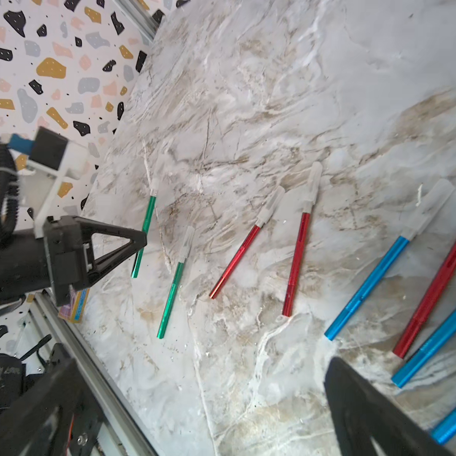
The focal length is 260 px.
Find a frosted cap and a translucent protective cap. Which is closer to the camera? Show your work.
Frosted cap: at (272, 203), depth ≈ 28.0 cm
Translucent protective cap: at (442, 190), depth ≈ 18.7 cm
Comparison: 18.7 < 28.0
Closer: translucent protective cap
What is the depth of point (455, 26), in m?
0.225
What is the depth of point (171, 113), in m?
0.490
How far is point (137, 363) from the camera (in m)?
0.345
